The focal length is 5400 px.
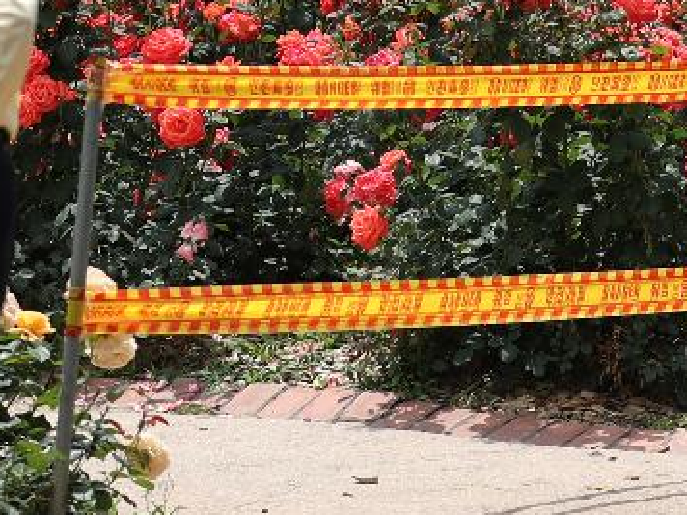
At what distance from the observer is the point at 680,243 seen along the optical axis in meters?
16.9

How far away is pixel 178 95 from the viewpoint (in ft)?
43.2

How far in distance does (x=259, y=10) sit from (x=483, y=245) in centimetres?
271

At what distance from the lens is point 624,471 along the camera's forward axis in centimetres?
1507

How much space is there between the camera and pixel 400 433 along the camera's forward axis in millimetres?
16129

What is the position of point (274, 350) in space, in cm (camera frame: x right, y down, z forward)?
(-23, 31, 1799)

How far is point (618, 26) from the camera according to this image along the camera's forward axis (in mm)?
17504

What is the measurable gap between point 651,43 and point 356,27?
182cm

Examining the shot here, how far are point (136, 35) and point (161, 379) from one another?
1.88 m

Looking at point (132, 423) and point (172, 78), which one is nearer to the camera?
point (172, 78)

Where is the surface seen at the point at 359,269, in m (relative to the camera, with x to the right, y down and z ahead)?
(0.06, 0.04, 18.24)

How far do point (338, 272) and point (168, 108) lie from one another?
3.98ft

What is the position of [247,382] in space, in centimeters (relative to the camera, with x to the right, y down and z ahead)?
(-31, 40, 1737)

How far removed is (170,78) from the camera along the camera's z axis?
1315 cm

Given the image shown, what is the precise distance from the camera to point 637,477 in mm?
14903

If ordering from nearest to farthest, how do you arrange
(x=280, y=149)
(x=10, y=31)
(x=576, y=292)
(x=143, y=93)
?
(x=10, y=31)
(x=143, y=93)
(x=576, y=292)
(x=280, y=149)

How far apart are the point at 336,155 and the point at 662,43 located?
157 cm

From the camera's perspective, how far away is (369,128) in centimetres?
1865

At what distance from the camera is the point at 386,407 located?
16.7m

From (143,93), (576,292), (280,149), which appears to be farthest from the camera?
(280,149)

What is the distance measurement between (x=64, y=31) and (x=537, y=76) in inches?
143

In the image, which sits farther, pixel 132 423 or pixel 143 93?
pixel 132 423

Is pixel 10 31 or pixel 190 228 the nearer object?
pixel 10 31
